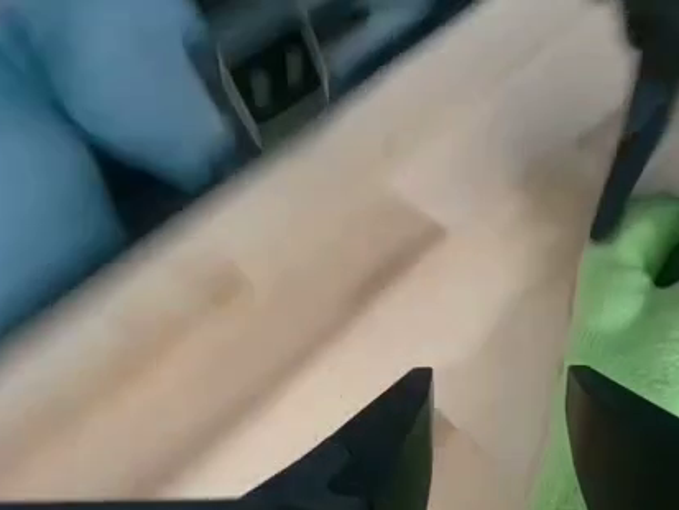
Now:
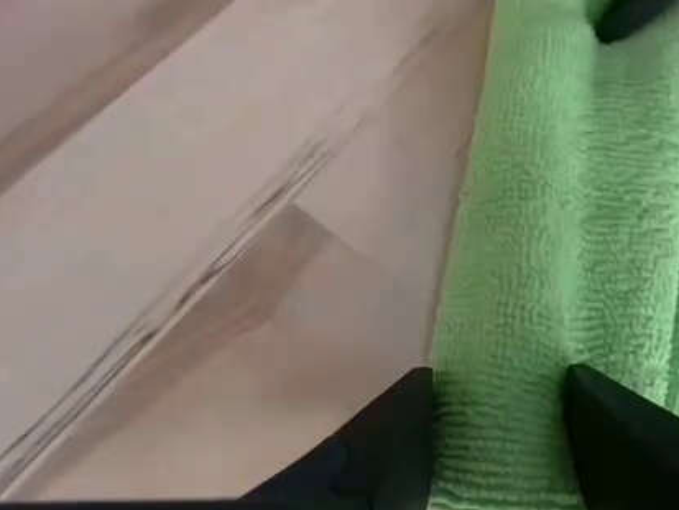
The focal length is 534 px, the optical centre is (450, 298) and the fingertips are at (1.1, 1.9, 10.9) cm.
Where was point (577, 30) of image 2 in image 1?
[636, 280]
